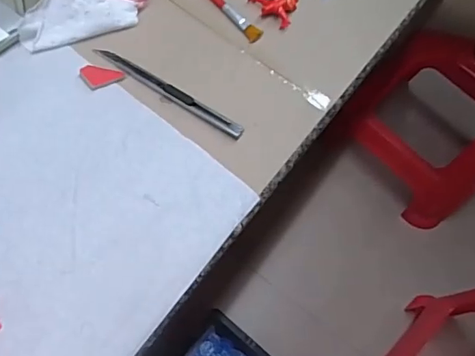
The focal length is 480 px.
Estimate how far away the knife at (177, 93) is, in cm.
41.6
